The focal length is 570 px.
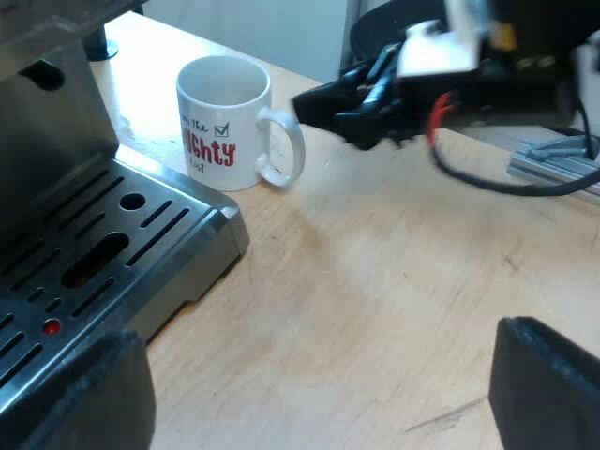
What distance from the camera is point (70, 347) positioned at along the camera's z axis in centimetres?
34.3

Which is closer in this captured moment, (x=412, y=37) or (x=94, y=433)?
(x=94, y=433)

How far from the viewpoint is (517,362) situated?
10.7 centimetres

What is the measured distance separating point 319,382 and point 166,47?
18.45 inches

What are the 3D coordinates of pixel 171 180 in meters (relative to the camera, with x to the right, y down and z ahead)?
(-0.107, -0.046, 0.448)

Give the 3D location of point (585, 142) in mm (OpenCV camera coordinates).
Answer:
(266, -93, 548)

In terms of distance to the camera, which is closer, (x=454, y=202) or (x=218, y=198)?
(x=218, y=198)

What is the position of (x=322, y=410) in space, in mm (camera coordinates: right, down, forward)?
(10, 116, 386)

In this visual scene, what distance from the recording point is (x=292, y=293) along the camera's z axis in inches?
17.71

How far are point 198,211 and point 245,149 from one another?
0.092 m

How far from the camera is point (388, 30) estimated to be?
1.066 metres

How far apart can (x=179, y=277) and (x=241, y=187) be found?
151 mm

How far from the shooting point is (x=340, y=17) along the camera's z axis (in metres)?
1.267

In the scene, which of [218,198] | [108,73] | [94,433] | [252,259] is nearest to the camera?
[94,433]

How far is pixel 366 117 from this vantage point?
1.209ft

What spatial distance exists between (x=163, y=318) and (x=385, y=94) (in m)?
0.216

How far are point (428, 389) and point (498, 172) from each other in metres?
0.262

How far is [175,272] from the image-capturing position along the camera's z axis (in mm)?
393

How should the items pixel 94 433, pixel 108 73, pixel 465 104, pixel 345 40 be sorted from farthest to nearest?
pixel 345 40, pixel 108 73, pixel 465 104, pixel 94 433

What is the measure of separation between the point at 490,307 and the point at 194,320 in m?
0.233

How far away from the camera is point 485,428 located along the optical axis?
386mm

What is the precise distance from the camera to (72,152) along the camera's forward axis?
43.0 cm

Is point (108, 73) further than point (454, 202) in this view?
Yes
